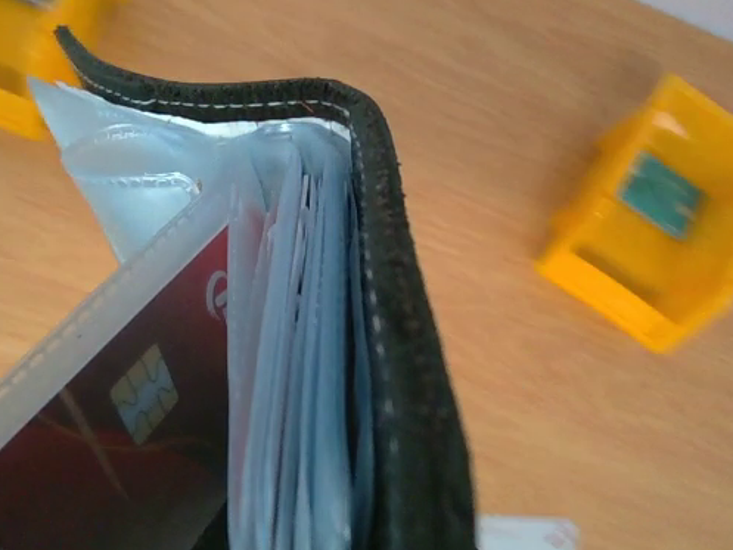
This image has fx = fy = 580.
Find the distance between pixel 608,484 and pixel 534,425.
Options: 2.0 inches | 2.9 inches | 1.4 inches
2.9 inches
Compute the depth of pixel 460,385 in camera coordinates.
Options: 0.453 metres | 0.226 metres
0.453 metres
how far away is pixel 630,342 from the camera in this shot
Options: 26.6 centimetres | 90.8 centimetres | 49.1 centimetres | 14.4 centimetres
49.1 centimetres
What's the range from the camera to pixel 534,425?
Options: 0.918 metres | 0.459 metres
0.459 metres
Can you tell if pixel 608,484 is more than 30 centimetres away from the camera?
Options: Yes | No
Yes
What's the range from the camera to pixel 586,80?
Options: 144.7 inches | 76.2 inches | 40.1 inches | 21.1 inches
21.1 inches
